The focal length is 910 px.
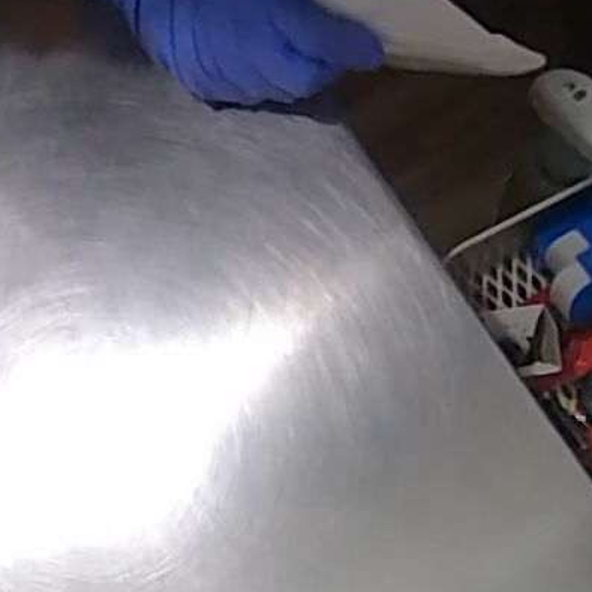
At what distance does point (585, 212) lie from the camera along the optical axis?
55.2 centimetres

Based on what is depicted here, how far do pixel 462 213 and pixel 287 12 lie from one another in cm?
25.8

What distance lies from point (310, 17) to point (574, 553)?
0.791 feet

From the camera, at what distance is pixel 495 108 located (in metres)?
0.60

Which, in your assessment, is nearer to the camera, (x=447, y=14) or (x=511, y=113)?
(x=447, y=14)

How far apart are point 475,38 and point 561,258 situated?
17.4 centimetres

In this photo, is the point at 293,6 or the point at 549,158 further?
the point at 549,158

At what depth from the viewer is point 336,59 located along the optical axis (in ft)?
1.26

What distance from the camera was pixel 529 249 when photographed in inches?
22.99

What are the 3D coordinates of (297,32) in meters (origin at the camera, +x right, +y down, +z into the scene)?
(0.001, -0.105, 0.374)

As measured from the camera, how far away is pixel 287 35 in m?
0.38

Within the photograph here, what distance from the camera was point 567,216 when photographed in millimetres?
562

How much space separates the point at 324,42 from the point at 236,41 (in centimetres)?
3.7

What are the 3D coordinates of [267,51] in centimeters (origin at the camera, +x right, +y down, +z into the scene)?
(-1.1, -10.0, 38.2)

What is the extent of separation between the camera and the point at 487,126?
0.61m

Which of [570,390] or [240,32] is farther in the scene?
[570,390]

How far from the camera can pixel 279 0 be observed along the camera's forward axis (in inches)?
14.78

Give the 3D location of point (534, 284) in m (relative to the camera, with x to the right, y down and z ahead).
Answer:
(0.153, -0.008, 0.585)

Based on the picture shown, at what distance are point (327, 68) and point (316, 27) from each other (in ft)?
0.06

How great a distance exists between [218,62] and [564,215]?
266mm

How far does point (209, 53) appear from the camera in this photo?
0.39 m
